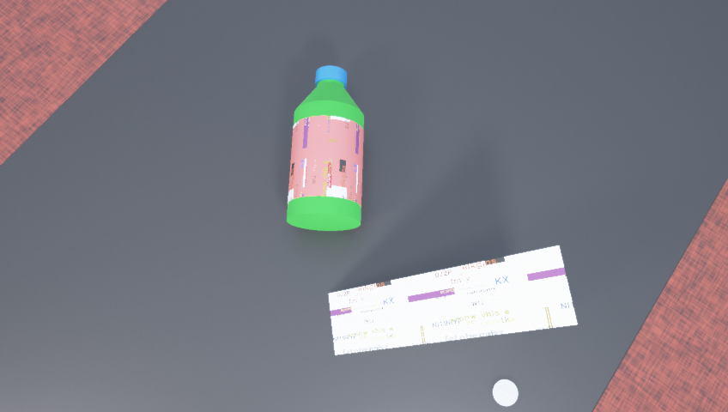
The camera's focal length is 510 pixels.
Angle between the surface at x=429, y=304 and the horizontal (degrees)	36
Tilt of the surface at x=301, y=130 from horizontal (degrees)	43
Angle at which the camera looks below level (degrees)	74
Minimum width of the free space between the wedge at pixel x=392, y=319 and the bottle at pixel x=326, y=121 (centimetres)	5.4
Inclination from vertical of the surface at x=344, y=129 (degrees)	60
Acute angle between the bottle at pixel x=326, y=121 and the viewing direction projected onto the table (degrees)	1
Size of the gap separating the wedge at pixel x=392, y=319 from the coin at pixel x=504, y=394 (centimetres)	3.9
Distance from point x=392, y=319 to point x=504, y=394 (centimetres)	12.3
